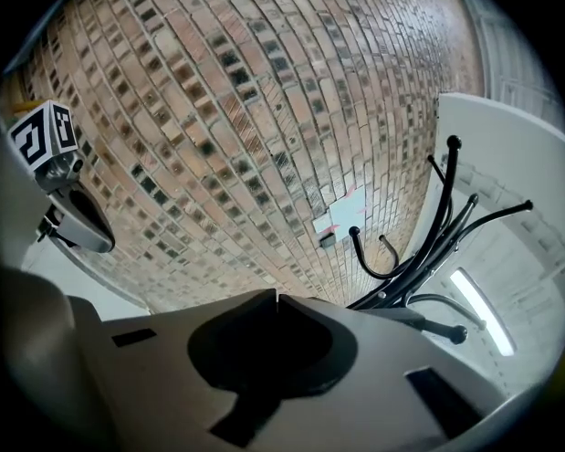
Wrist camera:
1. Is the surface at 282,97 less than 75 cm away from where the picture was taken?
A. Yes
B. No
A
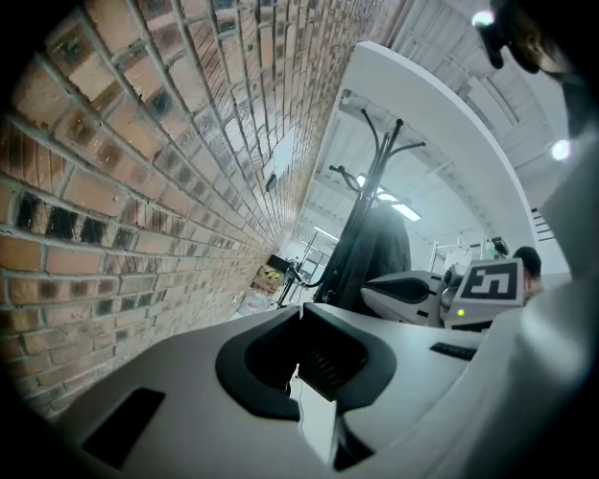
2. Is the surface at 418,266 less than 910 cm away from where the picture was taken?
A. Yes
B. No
A
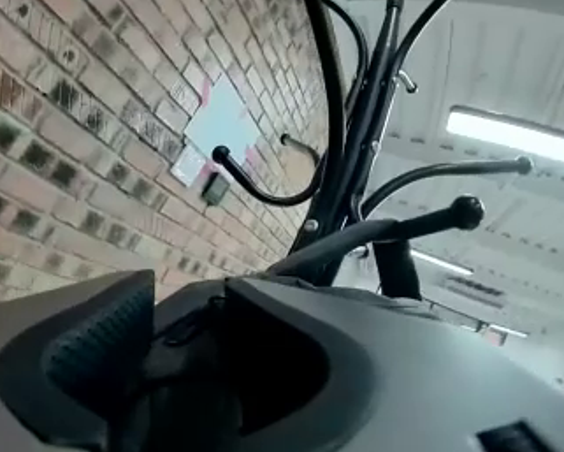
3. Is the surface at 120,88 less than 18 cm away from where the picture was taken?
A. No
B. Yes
A
